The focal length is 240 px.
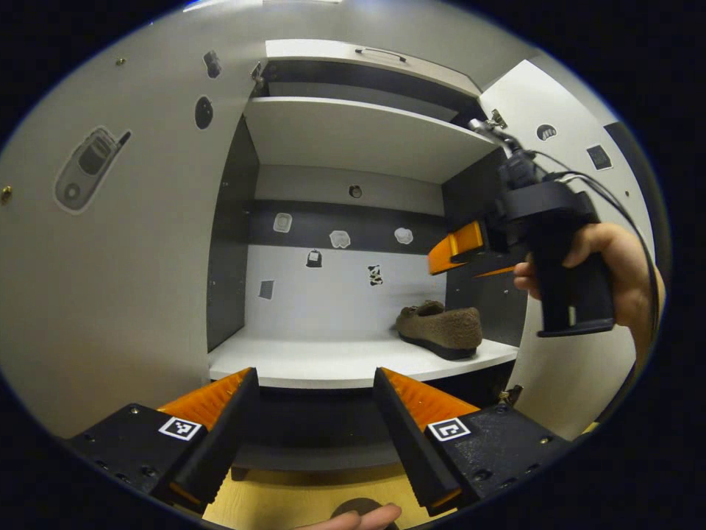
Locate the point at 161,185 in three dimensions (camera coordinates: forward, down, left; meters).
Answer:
(0.110, -0.063, 0.125)

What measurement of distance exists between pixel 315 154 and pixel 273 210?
0.172 metres

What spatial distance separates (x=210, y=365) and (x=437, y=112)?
0.727 meters

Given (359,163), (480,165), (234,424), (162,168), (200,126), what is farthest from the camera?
(359,163)

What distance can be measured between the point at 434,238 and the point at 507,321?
0.969 ft

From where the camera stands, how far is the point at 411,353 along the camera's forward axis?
0.344 metres

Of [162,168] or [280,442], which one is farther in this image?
[280,442]

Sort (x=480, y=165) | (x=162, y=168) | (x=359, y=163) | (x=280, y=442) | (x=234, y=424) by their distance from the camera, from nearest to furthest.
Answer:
(x=234, y=424)
(x=162, y=168)
(x=280, y=442)
(x=480, y=165)
(x=359, y=163)

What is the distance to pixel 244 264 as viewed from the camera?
0.453 metres

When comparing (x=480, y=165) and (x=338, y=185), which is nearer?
(x=480, y=165)

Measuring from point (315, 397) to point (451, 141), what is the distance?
678 mm

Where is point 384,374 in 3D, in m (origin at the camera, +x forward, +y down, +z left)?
(0.137, 0.080, -0.023)

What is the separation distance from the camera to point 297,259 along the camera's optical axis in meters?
0.501

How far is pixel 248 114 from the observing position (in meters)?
0.296

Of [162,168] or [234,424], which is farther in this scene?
[162,168]

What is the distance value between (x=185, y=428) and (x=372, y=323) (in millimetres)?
499

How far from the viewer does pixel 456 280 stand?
527 mm

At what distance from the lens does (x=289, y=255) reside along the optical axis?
498 millimetres

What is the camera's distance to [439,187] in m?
0.581

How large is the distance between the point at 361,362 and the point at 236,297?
0.270 m

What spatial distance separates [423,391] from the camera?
4.27 inches

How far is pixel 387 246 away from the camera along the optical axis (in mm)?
540

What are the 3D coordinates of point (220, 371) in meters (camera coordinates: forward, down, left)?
(0.203, 0.134, 0.140)
